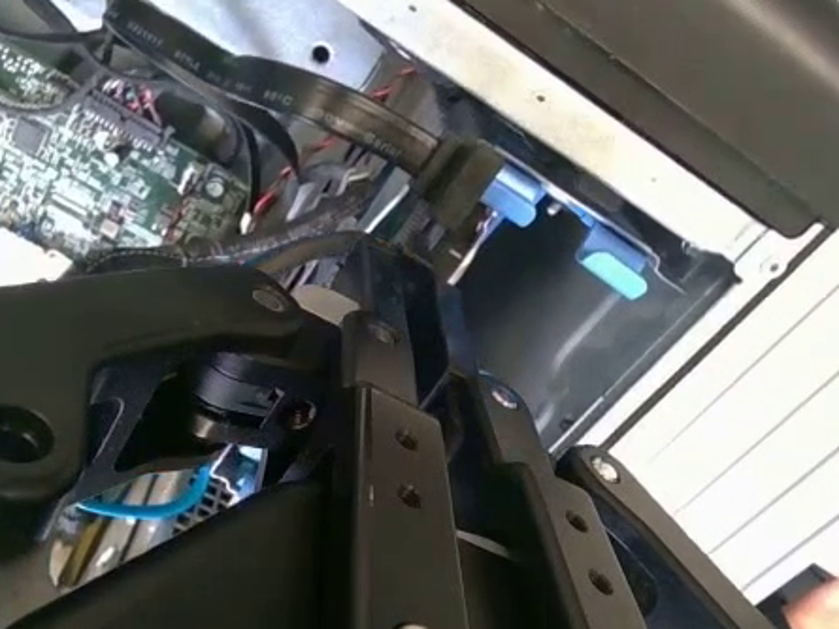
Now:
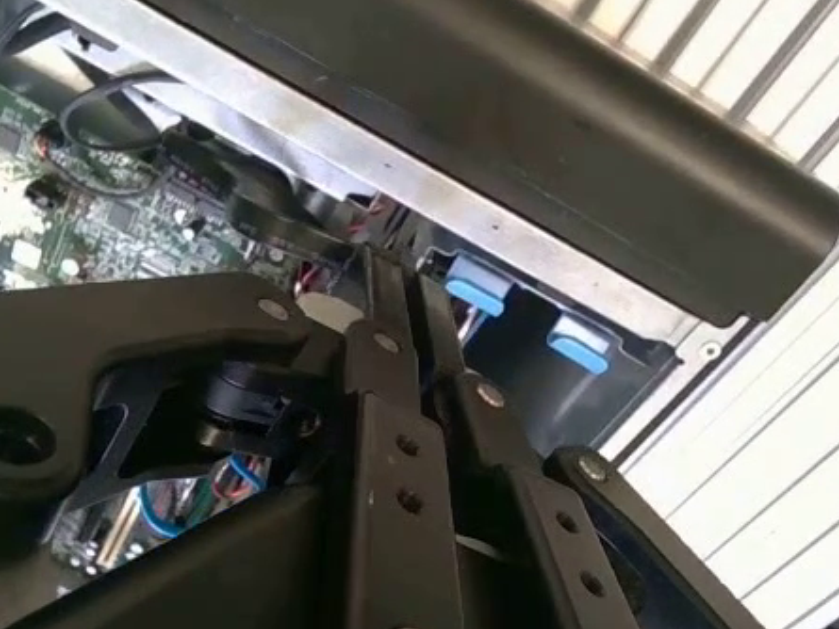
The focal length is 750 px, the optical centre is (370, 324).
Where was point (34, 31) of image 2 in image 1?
out of view
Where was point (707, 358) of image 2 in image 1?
[770, 276]
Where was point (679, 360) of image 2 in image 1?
[736, 279]
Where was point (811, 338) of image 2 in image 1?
[776, 298]
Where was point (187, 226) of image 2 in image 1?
[110, 152]
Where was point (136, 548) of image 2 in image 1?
hidden
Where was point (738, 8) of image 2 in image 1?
out of view
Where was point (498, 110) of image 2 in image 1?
out of view
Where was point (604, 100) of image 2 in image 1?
out of view
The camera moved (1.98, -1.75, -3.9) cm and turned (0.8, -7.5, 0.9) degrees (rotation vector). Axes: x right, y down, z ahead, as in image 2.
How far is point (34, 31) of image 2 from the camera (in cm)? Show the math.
Match in image 1: out of view, so can't triangulate
Estimated depth ≈ 21.1 cm
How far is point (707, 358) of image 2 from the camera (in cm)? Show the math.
Match in image 1: (770, 276)
Lens distortion: small
Corrected for the turn = (770, 276) rotated by (-0.8, 7.5, -0.9) degrees = (905, 275)
Parallax in x = 905 - 707 = 198 px
Pixels from centre = 905 - 370 = 535 px
Depth = (focal length * move right - pixels from centre * move ahead) / parallax = (750 * 1.98 - 535 * (-3.9)) / 198 = (1485 - (-2086.5)) / 198 = 3571.5 / 198 = 18.0 cm
